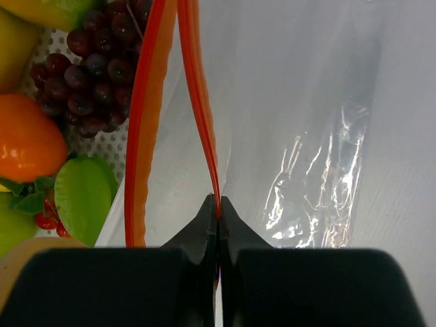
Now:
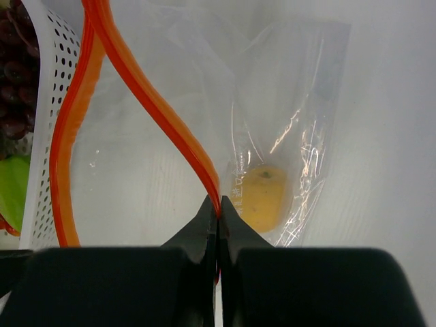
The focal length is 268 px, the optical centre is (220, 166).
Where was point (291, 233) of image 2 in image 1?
hidden
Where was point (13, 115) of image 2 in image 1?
[97, 114]
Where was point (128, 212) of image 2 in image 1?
hidden
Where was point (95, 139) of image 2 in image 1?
[171, 148]
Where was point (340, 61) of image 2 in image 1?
out of view
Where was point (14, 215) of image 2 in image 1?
[78, 222]
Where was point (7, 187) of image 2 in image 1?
[76, 191]
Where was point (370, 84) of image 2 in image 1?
out of view
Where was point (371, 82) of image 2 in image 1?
out of view
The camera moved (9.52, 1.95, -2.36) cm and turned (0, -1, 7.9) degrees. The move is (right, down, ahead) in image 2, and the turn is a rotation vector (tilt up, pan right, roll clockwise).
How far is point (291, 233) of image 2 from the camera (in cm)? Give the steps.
In image 1: hidden, so can't triangulate
Depth by eye ≈ 30.7 cm
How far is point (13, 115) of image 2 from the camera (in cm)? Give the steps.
In image 1: (97, 114)
Lens distortion: small
Corrected for the turn = (97, 114) rotated by (0, 1, -7.9) degrees = (97, 131)
Parallax in x = 97 − 13 = 84 px
Pixels from centre = 97 − 220 = -123 px
Depth = (focal length × move right − pixels from centre × move ahead) ÷ parallax = (268 × 9.52 − (-123) × (-2.36)) ÷ 84 = (2551.36 − 290.28) ÷ 84 = 2261.08 ÷ 84 = 26.9 cm
